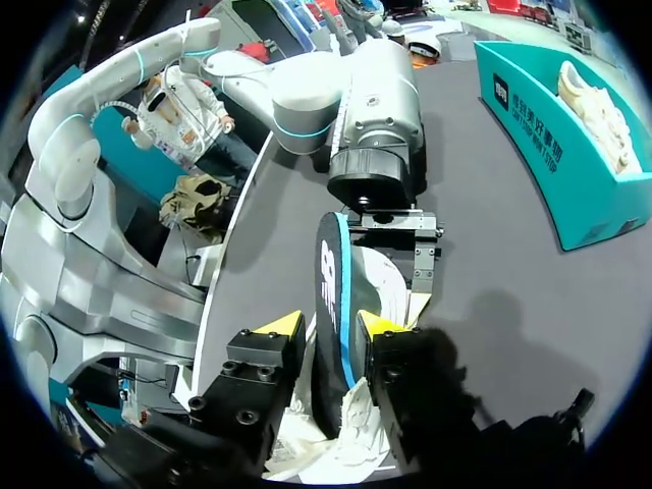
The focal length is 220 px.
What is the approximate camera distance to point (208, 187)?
1.932 metres

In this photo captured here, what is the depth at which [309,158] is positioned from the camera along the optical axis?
476 millimetres

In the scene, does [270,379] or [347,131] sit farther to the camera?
[347,131]

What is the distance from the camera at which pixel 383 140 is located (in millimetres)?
207

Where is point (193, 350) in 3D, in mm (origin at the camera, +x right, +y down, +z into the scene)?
(-496, 420, 577)

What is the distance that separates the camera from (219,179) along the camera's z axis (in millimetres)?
1344

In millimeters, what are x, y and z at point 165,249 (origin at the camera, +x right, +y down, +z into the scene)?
(-834, 74, 857)

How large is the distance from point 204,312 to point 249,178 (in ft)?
1.292

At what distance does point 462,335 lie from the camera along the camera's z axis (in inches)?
7.15

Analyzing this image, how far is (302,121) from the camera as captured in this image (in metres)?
0.275

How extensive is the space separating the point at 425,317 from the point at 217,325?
0.379 meters

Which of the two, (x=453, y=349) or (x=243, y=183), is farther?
(x=243, y=183)

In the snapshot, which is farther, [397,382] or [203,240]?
[203,240]

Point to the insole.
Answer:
(331, 307)

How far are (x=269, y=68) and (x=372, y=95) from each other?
219mm

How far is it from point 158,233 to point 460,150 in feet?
3.986

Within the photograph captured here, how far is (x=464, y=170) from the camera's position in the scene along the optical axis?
0.272 meters

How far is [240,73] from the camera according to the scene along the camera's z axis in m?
0.290
